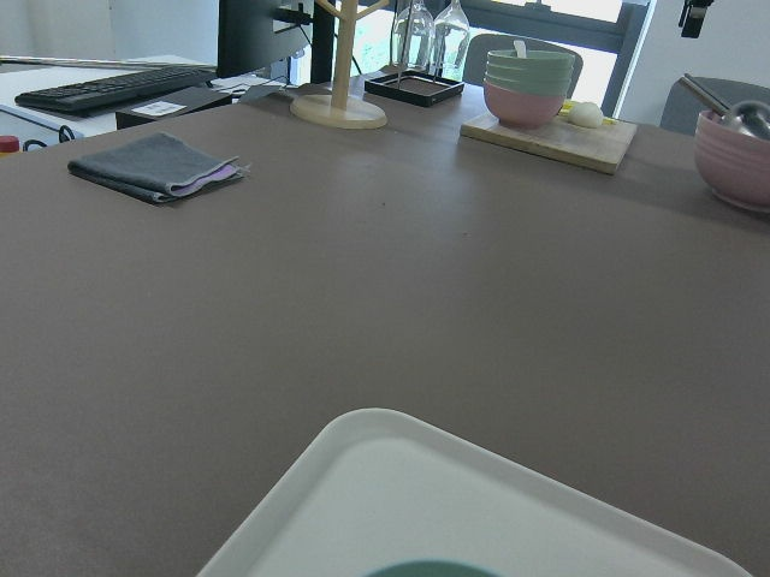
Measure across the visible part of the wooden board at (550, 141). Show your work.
True size ≈ 26.4 cm
Endpoints: (460, 133), (627, 148)
Size in pixels = √((627 - 460)² + (148 - 133)²) = 168 px
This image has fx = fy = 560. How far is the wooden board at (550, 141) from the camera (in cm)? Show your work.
Depth = focal length × true size / size in pixels = 560 × 26.4 / 168 = 88.0 cm
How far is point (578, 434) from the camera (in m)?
0.33
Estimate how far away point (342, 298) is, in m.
0.42
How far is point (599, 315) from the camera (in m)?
0.45
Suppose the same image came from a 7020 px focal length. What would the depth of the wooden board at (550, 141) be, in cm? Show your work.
Depth = focal length × true size / size in pixels = 7020 × 26.4 / 168 = 1103.1 cm
